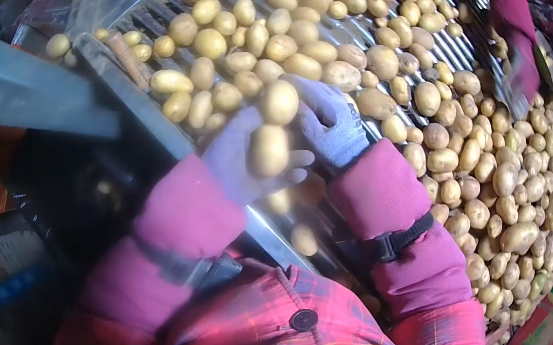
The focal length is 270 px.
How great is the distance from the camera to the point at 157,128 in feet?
0.991

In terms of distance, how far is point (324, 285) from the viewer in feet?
0.705

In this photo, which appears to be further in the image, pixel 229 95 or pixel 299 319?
pixel 229 95

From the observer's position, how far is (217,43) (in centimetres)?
33.3

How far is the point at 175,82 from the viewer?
323 millimetres

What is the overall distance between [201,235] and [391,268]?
0.201m

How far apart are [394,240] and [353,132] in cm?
12.1

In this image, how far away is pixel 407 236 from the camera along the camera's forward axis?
247 millimetres

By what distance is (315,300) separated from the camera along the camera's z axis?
0.635 feet

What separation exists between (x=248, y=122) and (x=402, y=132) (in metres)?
0.243

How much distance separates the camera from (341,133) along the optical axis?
26.1cm

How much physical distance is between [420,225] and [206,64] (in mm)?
325

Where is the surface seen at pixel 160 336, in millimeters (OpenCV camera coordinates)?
(-111, 164, 209)

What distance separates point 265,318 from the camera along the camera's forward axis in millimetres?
179

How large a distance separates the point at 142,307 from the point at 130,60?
0.304 meters

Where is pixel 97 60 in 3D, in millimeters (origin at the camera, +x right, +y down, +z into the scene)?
(-246, -166, 290)

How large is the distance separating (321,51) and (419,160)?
8.37 inches

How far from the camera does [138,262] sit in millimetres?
221

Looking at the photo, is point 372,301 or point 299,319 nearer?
point 299,319

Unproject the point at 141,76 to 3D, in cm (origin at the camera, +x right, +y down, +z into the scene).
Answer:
(-18.2, -13.7, 31.7)
